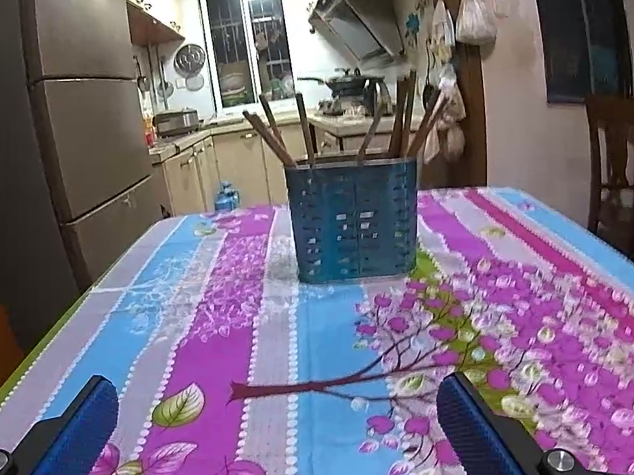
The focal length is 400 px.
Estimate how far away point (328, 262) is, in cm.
47.3
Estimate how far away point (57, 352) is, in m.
0.411
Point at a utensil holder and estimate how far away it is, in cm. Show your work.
Location: (353, 222)
Edge pixels: (292, 226), (416, 213)
Apparent size = √((416 − 292)² + (226 − 213)²) = 125 px
True size ≈ 14.8 cm
Distance = focal length × true size / apparent size = 400 × 14.8 / 125 = 47.4 cm
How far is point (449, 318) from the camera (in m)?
0.375
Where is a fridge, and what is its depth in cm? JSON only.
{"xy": [44, 98], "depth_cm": 76.2}
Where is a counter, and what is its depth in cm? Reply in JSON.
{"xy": [329, 474], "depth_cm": 23.6}
